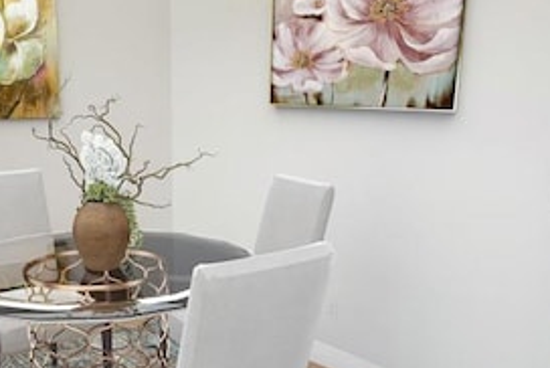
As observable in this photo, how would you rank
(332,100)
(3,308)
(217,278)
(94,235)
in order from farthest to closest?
(332,100) > (94,235) > (3,308) > (217,278)

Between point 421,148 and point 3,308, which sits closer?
point 3,308

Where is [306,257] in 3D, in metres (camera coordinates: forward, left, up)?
(1.73, -0.08, -0.20)

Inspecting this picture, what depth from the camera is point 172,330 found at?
2.99 metres

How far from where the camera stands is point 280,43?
11.9ft

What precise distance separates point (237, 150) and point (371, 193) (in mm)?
1021

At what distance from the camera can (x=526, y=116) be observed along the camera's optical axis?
2782 millimetres

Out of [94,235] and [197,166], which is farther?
[197,166]

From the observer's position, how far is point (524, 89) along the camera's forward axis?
279 centimetres

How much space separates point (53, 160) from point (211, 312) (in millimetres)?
2670

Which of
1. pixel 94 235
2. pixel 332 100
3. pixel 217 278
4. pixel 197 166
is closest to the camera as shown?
pixel 217 278

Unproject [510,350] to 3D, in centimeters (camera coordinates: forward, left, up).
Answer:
(285, -102, -74)

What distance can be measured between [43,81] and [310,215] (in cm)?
193

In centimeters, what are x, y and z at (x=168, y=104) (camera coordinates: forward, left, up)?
(444, 75, 54)

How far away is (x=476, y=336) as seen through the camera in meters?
2.97

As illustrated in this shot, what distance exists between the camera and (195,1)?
4.22 m

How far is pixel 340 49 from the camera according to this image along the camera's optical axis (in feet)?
11.0

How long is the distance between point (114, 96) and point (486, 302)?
8.47 feet

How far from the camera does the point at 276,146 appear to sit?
3785mm

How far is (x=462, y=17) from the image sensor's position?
293cm

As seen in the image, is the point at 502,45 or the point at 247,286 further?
the point at 502,45

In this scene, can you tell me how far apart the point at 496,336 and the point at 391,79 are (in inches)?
50.1

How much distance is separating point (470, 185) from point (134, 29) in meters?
2.41
